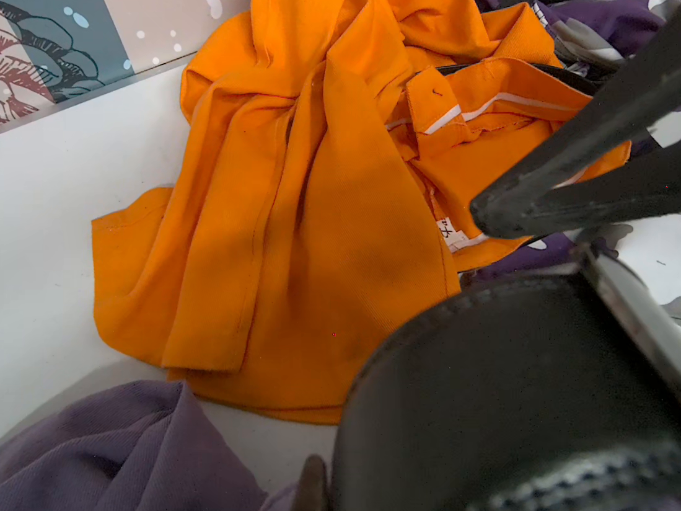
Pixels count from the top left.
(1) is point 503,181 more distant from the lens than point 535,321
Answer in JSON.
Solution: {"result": true}
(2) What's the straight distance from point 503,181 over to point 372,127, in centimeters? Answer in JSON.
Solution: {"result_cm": 22.6}
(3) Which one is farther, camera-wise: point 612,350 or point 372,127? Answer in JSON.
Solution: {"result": "point 372,127"}
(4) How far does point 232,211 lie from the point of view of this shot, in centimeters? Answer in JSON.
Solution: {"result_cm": 31.0}
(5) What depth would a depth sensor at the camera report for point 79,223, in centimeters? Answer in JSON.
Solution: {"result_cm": 35.2}
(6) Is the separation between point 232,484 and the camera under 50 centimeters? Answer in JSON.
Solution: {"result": true}
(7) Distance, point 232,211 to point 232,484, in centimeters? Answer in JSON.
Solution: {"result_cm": 16.8}
